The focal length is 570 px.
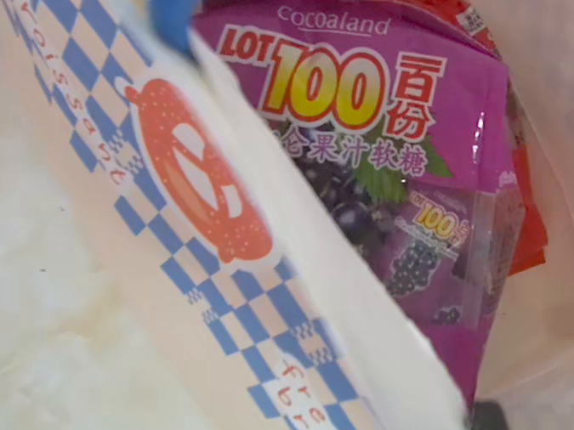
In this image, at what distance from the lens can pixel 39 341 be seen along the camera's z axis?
32.8cm

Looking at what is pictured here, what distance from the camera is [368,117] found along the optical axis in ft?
0.686

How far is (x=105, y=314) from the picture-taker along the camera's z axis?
32.9 cm

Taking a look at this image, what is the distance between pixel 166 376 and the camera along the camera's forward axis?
0.328 metres

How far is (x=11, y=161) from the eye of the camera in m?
0.332

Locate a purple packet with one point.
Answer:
[366,128]

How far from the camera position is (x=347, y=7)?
0.213 metres

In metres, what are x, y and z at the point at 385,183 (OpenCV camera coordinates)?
(0.036, -0.010, 0.208)

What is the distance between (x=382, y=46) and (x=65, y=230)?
0.634 feet

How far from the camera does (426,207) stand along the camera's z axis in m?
0.207

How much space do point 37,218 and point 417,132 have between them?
0.672ft

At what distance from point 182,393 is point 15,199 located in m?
0.119

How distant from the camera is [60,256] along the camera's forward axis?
1.082ft

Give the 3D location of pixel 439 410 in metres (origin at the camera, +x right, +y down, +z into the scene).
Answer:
(0.021, 0.024, 0.079)
